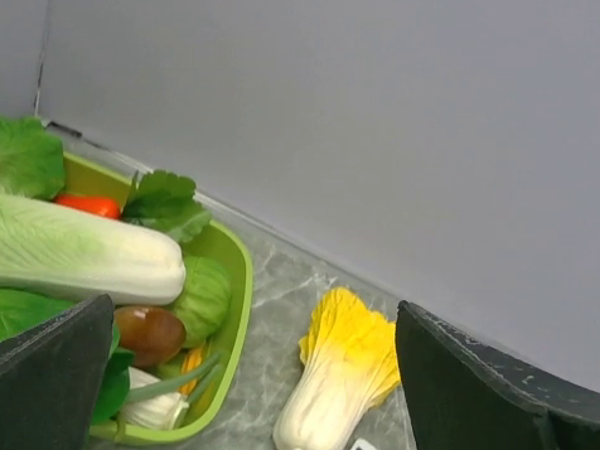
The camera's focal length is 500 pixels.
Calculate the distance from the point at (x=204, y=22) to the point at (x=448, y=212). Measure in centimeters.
40.3 centimeters
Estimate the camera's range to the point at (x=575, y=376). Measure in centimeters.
85.8 centimeters
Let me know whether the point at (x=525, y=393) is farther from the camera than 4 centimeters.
Yes
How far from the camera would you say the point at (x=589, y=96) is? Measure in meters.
0.574 meters
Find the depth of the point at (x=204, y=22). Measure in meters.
0.586 meters
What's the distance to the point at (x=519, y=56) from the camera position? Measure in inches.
22.0 inches
